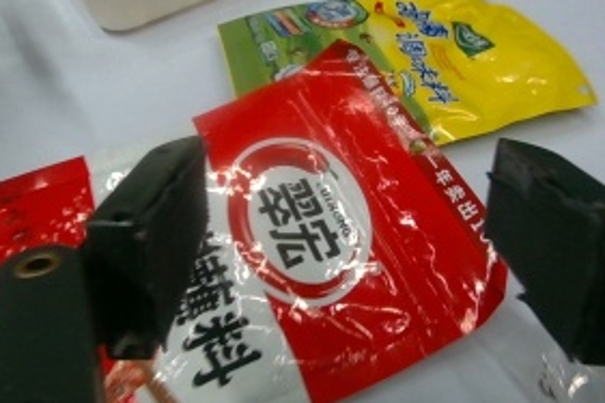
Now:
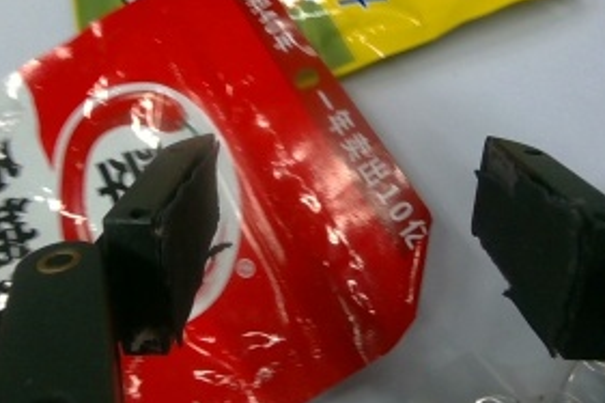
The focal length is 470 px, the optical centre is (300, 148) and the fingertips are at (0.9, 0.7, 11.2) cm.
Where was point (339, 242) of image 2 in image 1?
[437, 252]
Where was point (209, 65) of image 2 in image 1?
[345, 131]
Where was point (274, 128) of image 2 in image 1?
[394, 177]
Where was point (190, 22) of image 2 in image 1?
[329, 100]
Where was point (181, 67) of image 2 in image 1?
[324, 130]
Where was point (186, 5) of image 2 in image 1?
[326, 88]
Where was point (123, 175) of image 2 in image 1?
[279, 200]
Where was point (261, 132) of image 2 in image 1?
[384, 179]
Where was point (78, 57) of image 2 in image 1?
[242, 114]
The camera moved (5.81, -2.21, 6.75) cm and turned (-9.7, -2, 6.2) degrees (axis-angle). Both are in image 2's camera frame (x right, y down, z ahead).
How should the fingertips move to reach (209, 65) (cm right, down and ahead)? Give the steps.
In image 1: (345, 131)
Lens distortion: small
Without the rotation = (345, 131) rotated by (9.7, 2, -6.2) degrees = (356, 44)
Disparity in x = 356 − 209 = 147 px
Pixels from centre = 356 − 300 = 56 px
Depth = (focal length × move right − pixels from centre × move ahead) / disparity = (470 × 5.81 − 56 × 6.75) / 147 = (2730.7 − 378) / 147 = 2352.7 / 147 = 16.0 cm
Right of the camera = (x − centre x) × depth / focal length = (209 − 300) × 16.0 / 470 = -3.1 cm
Down from the camera = (y − centre y) × depth / focal length = (65 − 148) × 16.0 / 470 = -2.8 cm
Offset = (right, down, depth) − fingertips = (-3.1, -2.8, 16.0) − (0.9, 0.7, 11.2) = (-4.0, -3.5, 4.8) cm
If I closed now, would that point be between the fingertips? no
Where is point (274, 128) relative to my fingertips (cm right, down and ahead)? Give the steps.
In image 1: (394, 177)
Lens distortion: small
Without the rotation = (394, 177) rotated by (9.7, 2, -6.2) degrees = (410, 86)
Disparity in x = 410 − 274 = 136 px
Pixels from centre = 410 − 300 = 110 px
Depth = (focal length × move right − pixels from centre × move ahead) / disparity = (470 × 5.81 − 110 × 6.75) / 136 = (2730.7 − 742.5) / 136 = 1988.2 / 136 = 14.6 cm
Right of the camera = (x − centre x) × depth / focal length = (274 − 300) × 14.6 / 470 = -0.8 cm
Down from the camera = (y − centre y) × depth / focal length = (128 − 148) × 14.6 / 470 = -0.6 cm
Offset = (right, down, depth) − fingertips = (-0.8, -0.6, 14.6) − (0.9, 0.7, 11.2) = (-1.7, -1.3, 3.4) cm
If I closed now, would that point be between the fingertips? no
